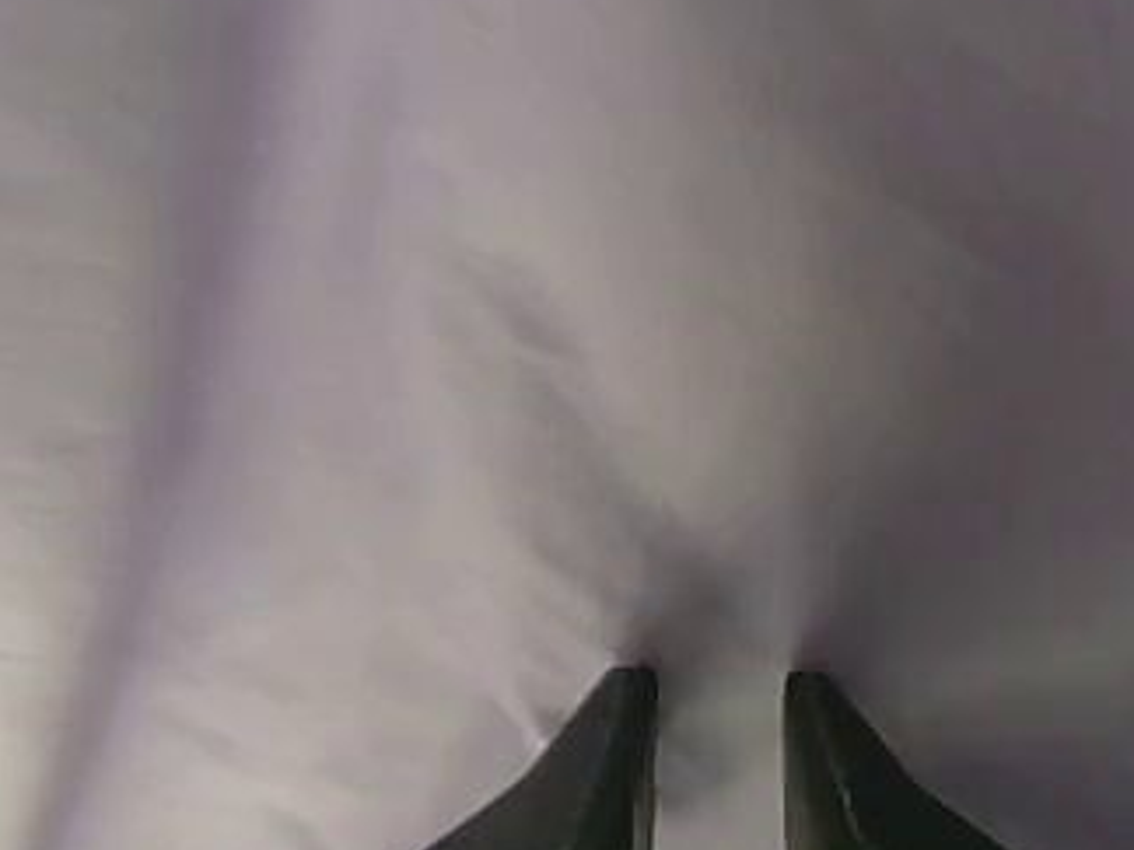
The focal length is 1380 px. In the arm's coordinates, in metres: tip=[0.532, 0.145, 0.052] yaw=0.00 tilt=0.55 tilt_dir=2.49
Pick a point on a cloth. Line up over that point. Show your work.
Cloth: pixel (1104, 208)
Spot straight below the gripper: (739, 665)
Gap right in the image ≈ 0.033 m
Gap up in the image ≈ 0.057 m
Image right, in the arm's axes = (cos(yaw), sin(yaw)) = (cos(0.00), sin(0.00)) = (1.000, 0.000)
Image up, in the arm's axes = (-sin(yaw), cos(yaw)) = (0.000, 1.000)
Move = gap right · image right + gap up · image up = 0.033 · (1.000, 0.000) + 0.057 · (0.000, 1.000) = (0.033, 0.057) m
Goal = tip + move = (0.532, 0.145) + (0.033, 0.057) = (0.565, 0.202) m
Distance to move = √(0.033² + 0.057²) = 0.066 m
Lined up before moving (within 0.02 m)? 0.066 ≥ 0.02, so no
